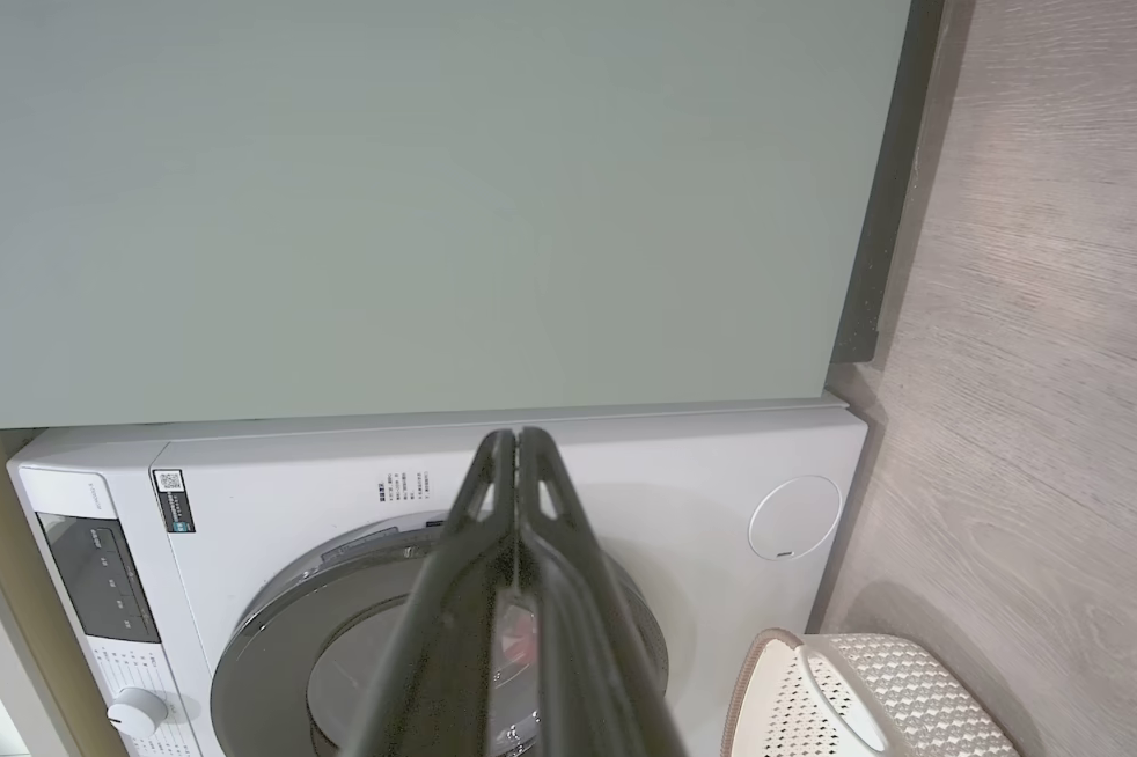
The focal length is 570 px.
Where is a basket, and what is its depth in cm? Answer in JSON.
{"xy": [851, 704], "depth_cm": 50.6}
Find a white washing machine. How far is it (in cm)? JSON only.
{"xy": [239, 533], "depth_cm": 54.1}
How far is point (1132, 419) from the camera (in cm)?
38.9
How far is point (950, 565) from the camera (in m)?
0.55
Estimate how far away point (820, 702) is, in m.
0.48
